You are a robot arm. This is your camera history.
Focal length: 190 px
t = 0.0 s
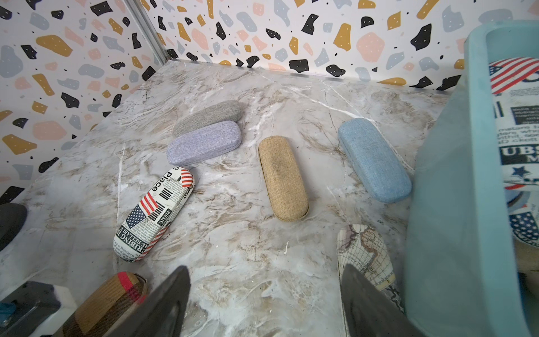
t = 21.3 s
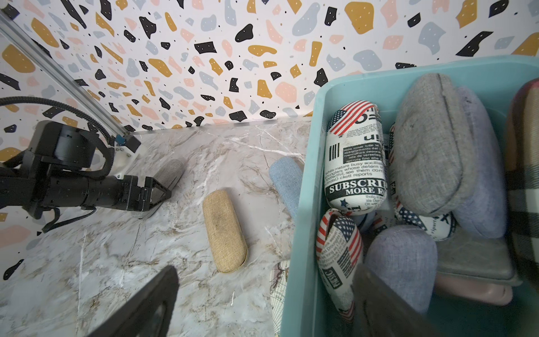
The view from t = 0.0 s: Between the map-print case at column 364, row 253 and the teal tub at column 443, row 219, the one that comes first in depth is the teal tub.
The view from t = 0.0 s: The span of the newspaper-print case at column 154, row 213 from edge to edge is 65 millimetres.
